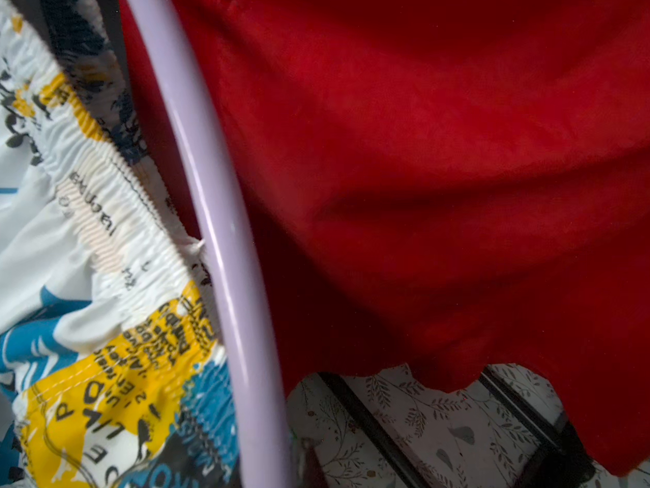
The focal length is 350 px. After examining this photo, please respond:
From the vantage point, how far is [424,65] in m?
0.158

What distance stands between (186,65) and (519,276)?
23.6 cm

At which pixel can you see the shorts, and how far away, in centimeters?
(14, 237), 11.2 centimeters

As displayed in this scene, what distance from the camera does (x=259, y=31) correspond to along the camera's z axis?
0.145 m

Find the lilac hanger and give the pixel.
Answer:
(225, 257)

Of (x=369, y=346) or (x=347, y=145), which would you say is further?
(x=369, y=346)

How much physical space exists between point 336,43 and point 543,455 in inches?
18.51

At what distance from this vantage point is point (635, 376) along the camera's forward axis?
306 mm

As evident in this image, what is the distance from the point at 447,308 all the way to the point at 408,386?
0.204 meters

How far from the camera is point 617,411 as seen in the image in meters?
0.323

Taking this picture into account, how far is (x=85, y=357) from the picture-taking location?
103 millimetres

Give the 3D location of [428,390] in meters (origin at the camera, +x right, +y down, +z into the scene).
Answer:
(0.126, 0.171, 0.445)

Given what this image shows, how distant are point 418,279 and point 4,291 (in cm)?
21.7

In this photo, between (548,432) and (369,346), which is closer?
(369,346)

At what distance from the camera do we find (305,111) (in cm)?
16.7

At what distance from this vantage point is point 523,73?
0.532ft

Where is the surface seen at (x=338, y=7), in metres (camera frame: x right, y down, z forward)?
(0.004, -0.085, 0.140)

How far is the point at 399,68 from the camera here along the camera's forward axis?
15.7 centimetres

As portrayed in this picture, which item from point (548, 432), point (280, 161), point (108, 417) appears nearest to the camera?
point (108, 417)
